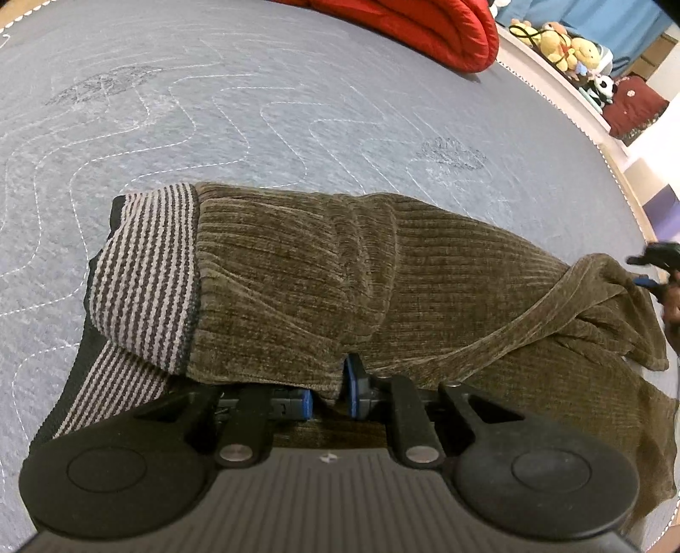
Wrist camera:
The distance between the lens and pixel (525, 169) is 0.421 m.
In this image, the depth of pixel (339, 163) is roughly 0.267 m.
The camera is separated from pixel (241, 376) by 0.098 m.
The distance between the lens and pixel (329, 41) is 0.419 m.
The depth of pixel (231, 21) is 0.371 m.
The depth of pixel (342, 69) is 0.368 m.
